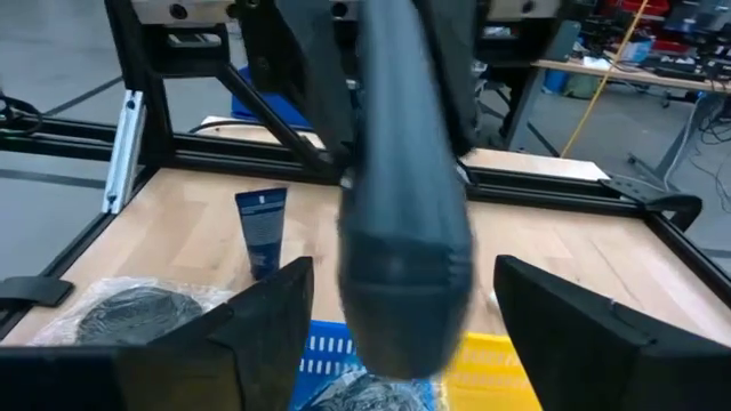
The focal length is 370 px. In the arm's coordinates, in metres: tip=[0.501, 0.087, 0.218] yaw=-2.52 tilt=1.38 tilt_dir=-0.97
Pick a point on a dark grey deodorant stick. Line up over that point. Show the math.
Dark grey deodorant stick: pixel (399, 228)
Spot straight below the gripper: (402, 268)
Error right in the picture ≈ -0.004 m
Error up in the picture ≈ -0.003 m
Picture right, in the arm's axes = (cos(yaw), sin(yaw)) = (cos(-2.52), sin(-2.52)) = (-0.813, -0.582)
Picture up, in the arm's axes = (-sin(yaw), cos(yaw)) = (0.582, -0.813)
Move = error right * picture right + error up * picture up = -0.004 * (-0.813, -0.582) + (-0.003) * (0.582, -0.813) = (0.002, 0.005) m
Goal = tip + move = (0.501, 0.087) + (0.002, 0.005) = (0.503, 0.092) m
Length of the move = sqrt(0.002^2 + 0.005^2) = 0.005 m
Lined up before the move (within 0.02 m)? 0.005 < 0.02, so yes
